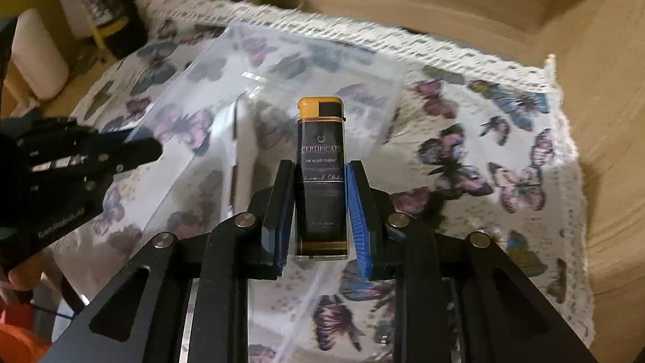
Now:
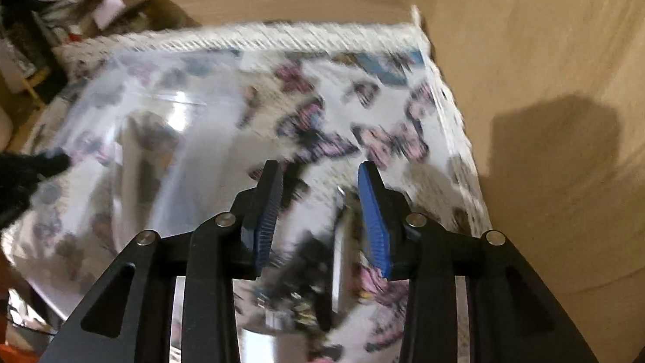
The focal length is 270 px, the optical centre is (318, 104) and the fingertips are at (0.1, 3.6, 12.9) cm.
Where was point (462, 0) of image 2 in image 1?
[604, 66]
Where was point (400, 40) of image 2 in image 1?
[529, 81]
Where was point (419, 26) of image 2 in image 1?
[552, 75]
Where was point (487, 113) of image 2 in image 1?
[610, 179]
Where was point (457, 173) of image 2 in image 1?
[564, 226]
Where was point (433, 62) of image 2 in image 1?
[564, 115]
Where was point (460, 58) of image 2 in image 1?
[591, 119]
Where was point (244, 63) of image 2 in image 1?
[379, 68]
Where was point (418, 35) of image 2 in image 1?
[549, 83]
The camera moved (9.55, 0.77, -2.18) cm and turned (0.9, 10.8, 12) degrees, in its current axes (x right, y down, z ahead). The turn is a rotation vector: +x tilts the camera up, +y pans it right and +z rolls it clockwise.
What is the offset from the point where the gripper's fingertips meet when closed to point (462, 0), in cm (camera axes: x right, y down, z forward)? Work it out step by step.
Same point in image 1: (604, 66)
Lens distortion: too large to triangulate
Depth ≈ 21.2 cm
Right of the camera ≈ 13.5 cm
Down from the camera ≈ -9.7 cm
Offset = (right, down, depth) − fingertips = (13.5, -9.7, 21.2) − (0.1, 3.6, 12.9) = (13.4, -13.3, 8.3) cm
Between the fingers? no
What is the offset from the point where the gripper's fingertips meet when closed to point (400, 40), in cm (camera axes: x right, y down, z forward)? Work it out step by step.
Same point in image 1: (529, 81)
Lens distortion: too large to triangulate
Depth ≈ 32.9 cm
Right of the camera ≈ 10.6 cm
Down from the camera ≈ -8.2 cm
Offset = (right, down, depth) − fingertips = (10.6, -8.2, 32.9) − (0.1, 3.6, 12.9) = (10.5, -11.8, 20.0) cm
Between the fingers? no
